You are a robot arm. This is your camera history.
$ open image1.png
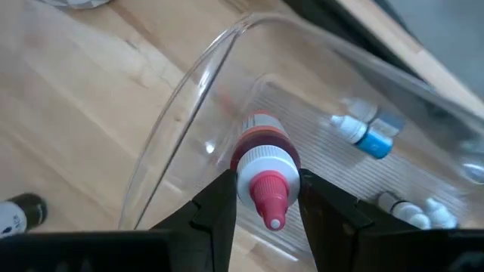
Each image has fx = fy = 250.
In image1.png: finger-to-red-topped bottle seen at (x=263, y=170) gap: 1.4 centimeters
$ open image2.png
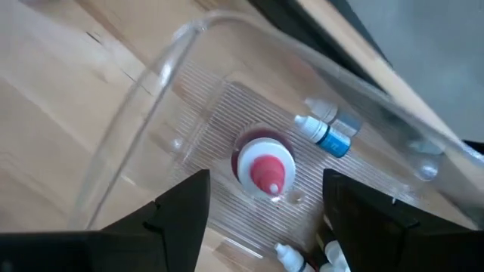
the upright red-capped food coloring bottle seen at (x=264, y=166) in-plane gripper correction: Left by 0.2 centimeters, up by 0.7 centimeters
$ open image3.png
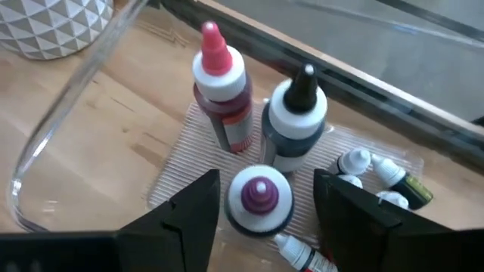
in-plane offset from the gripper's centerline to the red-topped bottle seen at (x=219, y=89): Left by 2.3 centimeters, up by 3.4 centimeters
